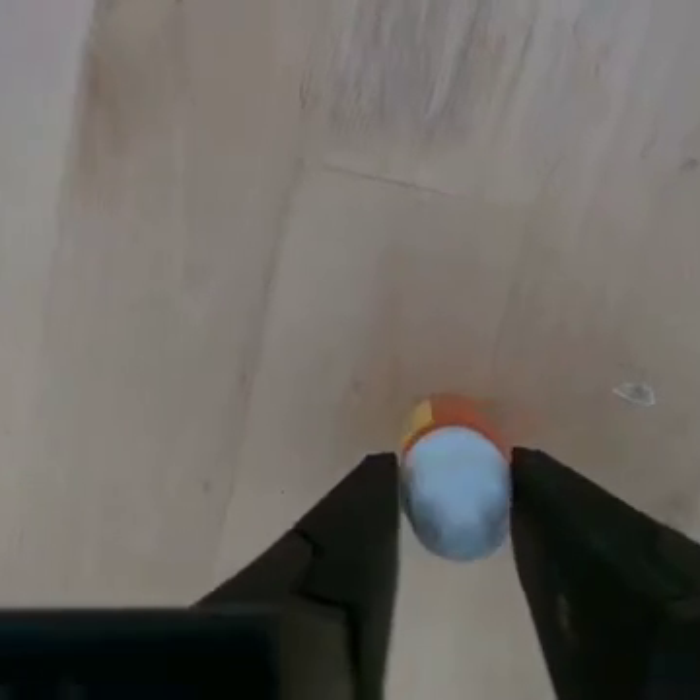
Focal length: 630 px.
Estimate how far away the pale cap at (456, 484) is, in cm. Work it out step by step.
Real span ≈ 2.0 cm
Edges: (456, 426), (456, 559)
Span in pixels = 559 − 426 = 133 px
Distance from the camera = focal length × real span / span in pixels = 630 × 2.0 / 133 = 9.5 cm
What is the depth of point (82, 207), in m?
0.130
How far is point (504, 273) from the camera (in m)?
0.124
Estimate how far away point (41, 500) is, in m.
0.140
